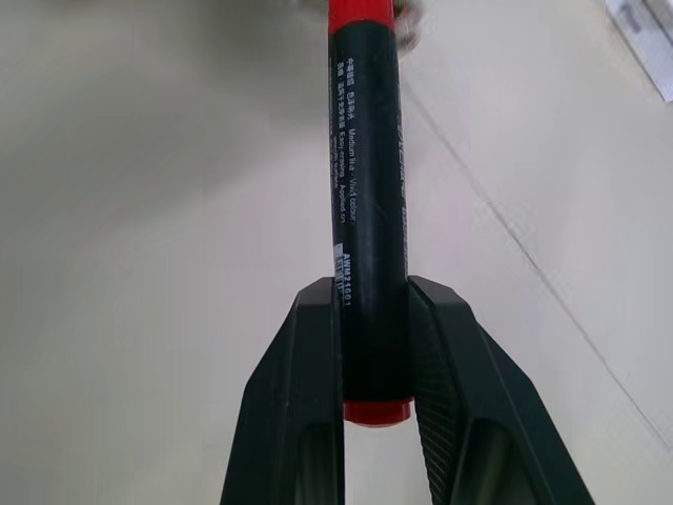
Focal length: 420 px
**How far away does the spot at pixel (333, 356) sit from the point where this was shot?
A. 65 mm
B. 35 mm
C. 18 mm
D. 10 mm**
A

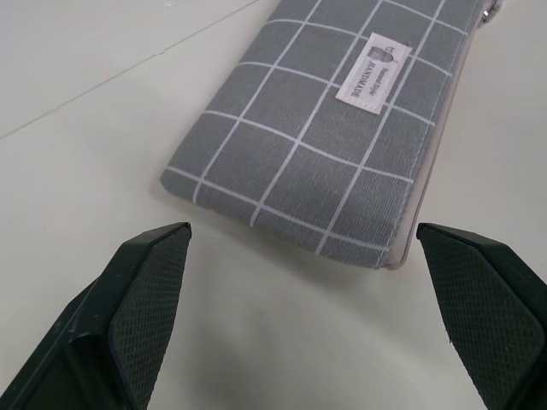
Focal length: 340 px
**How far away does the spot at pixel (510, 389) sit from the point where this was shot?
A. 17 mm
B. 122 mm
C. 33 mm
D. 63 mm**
D

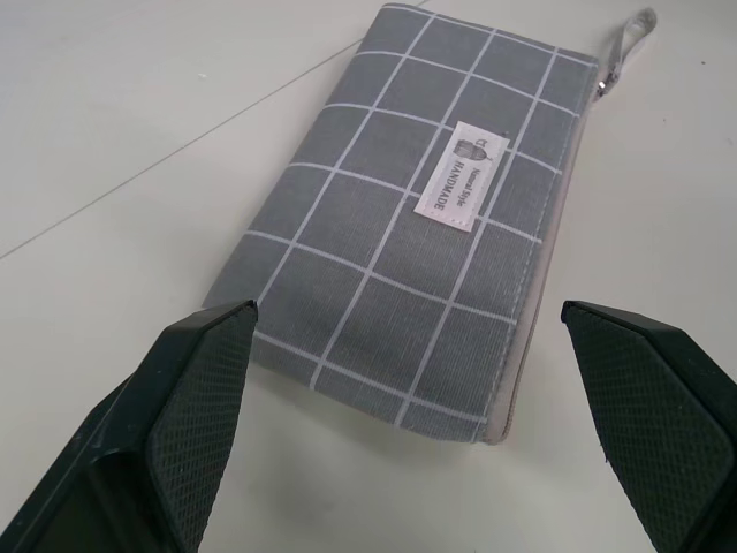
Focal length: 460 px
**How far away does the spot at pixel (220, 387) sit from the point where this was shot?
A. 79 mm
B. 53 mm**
A

